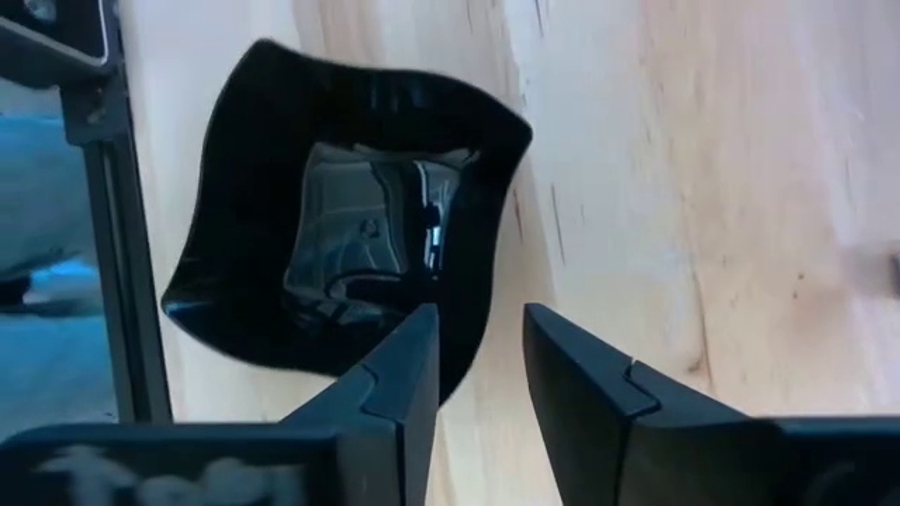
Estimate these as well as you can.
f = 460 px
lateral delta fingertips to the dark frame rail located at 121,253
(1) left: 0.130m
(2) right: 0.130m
1
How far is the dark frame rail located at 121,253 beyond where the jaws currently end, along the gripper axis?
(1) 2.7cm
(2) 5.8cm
2
